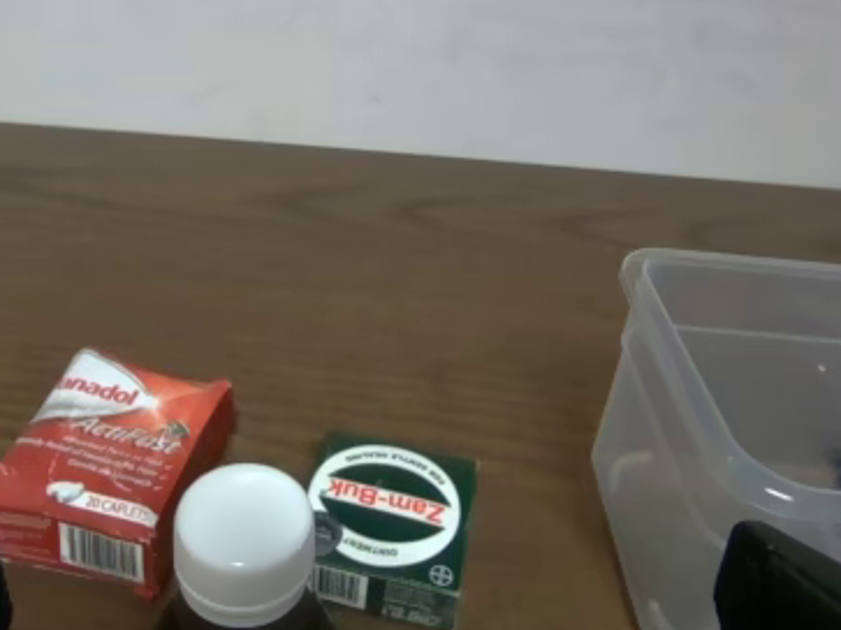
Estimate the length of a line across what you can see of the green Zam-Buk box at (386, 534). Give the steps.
Physical size: about 6.2 cm
Endpoints: (371, 611), (404, 448)
Apparent size = sqrt((404 - 371)^2 + (611 - 448)^2) = 166 px
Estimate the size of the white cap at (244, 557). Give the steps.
Physical size: about 3.4 cm
Endpoints: (244, 464), (244, 626)
Apparent size = 626 - 464 = 162 px
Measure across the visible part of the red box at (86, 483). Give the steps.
Physical size: about 8.1 cm
Endpoints: (49, 567), (138, 368)
Apparent size = sqrt((138 - 49)^2 + (567 - 368)^2) = 218 px
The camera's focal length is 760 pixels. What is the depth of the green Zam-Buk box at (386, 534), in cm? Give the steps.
Distance = focal length * physical size / apparent size = 760 * 6.2 / 166 = 28.4 cm
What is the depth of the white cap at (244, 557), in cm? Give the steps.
Distance = focal length * physical size / apparent size = 760 * 3.4 / 162 = 16.0 cm
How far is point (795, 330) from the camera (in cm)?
31.1
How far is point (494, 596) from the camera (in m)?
0.277
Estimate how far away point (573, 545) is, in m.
0.299
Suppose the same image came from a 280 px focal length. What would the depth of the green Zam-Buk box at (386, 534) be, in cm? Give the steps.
Distance = focal length * physical size / apparent size = 280 * 6.2 / 166 = 10.5 cm
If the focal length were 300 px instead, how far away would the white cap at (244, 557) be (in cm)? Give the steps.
Distance = focal length * physical size / apparent size = 300 * 3.4 / 162 = 6.3 cm
